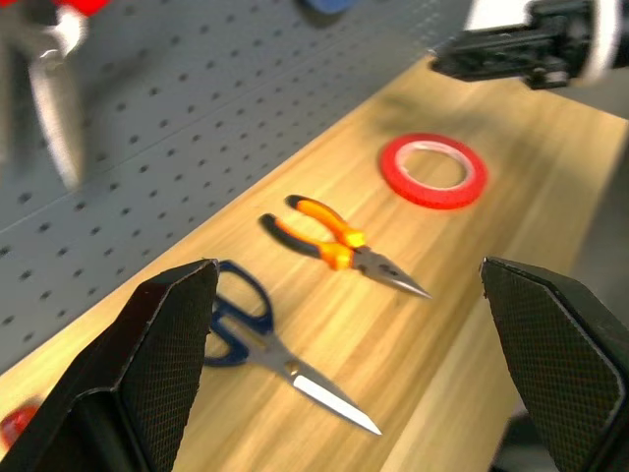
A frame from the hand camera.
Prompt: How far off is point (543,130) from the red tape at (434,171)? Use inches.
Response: 6.8 in

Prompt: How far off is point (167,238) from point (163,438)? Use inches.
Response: 11.1 in

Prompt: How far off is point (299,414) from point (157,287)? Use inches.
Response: 8.0 in

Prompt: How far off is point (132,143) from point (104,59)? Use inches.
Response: 2.3 in

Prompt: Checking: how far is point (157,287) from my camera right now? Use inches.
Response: 3.1 in

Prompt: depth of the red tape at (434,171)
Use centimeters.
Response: 40.5 cm

